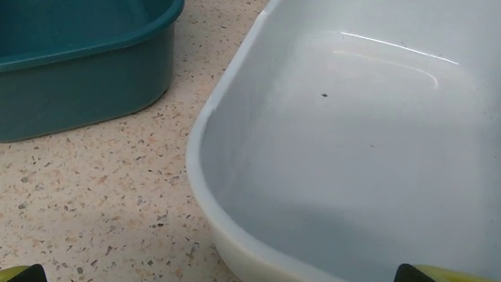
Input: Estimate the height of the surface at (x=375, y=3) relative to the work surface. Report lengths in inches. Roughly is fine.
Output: 1 inch
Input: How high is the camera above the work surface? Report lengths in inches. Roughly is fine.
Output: 6 inches
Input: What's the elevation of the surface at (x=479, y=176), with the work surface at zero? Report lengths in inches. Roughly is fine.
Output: 0 inches
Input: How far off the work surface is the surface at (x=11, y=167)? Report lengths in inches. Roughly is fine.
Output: 0 inches
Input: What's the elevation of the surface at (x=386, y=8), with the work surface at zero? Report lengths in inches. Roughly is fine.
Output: 1 inch
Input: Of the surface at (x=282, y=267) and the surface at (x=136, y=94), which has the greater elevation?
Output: the surface at (x=282, y=267)
